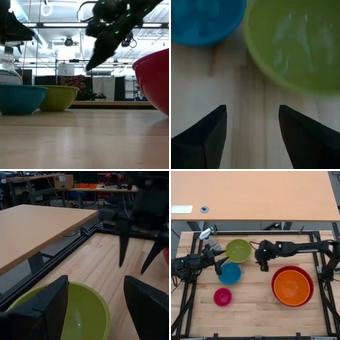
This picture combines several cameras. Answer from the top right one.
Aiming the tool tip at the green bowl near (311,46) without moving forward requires 5 inches right and 1 inch up.
